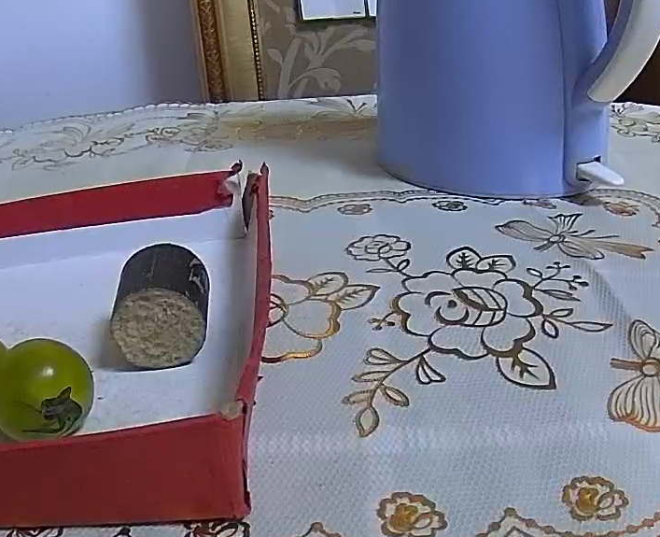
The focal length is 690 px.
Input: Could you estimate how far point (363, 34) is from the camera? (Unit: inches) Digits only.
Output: 35
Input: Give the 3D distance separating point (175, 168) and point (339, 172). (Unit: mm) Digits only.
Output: 113
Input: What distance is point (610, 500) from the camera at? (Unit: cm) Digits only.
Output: 17
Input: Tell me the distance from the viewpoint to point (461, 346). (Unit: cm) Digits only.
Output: 25
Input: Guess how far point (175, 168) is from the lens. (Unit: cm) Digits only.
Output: 46
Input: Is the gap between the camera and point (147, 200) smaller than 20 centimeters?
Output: no
